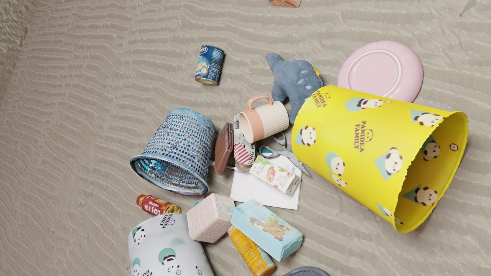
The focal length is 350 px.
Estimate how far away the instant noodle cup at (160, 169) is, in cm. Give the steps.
Edge pixels: (137, 164), (177, 176)
Real span ≈ 13.7 cm
Span in the image = √((177 - 137)² + (176 - 164)²) = 42 px
Distance = focal length · real span / span in the image = 350 · 13.7 / 42 = 114.2 cm
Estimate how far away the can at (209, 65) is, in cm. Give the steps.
Edge pixels: (213, 46), (205, 84)
Real span ≈ 12.5 cm
Span in the image = √((213 - 205)² + (84 - 46)²) = 39 px
Distance = focal length · real span / span in the image = 350 · 12.5 / 39 = 112.2 cm
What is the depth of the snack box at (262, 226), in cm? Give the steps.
Edge pixels: (237, 205), (295, 251)
Real span ≈ 18.0 cm
Span in the image = √((295 - 237)² + (251 - 205)²) = 74 px
Distance = focal length · real span / span in the image = 350 · 18.0 / 74 = 85.1 cm
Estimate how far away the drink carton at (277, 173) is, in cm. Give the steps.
Edge pixels: (253, 164), (297, 187)
Real span ≈ 12.4 cm
Span in the image = √((297 - 253)² + (187 - 164)²) = 50 px
Distance = focal length · real span / span in the image = 350 · 12.4 / 50 = 86.8 cm
